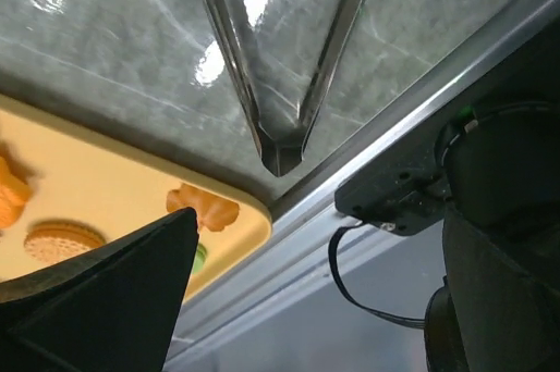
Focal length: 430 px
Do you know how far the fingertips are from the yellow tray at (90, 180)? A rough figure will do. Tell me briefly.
Looks like 16 cm.
